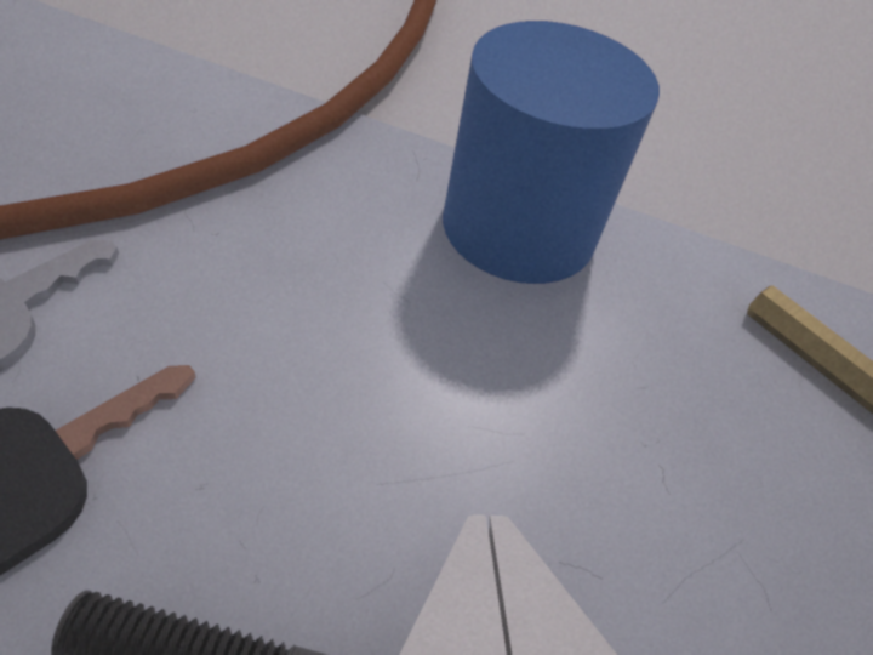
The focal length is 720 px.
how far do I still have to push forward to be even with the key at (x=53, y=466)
0.4 in

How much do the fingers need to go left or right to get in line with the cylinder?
0.5 in to the right

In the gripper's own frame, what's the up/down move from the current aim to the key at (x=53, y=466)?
0.2 in up

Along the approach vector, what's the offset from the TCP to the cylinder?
1.6 in

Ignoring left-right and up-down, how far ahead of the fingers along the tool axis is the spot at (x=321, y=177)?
3.3 in

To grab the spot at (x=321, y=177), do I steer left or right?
left

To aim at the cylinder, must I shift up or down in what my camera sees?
up

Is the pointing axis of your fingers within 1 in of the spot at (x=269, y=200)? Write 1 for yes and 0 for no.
0

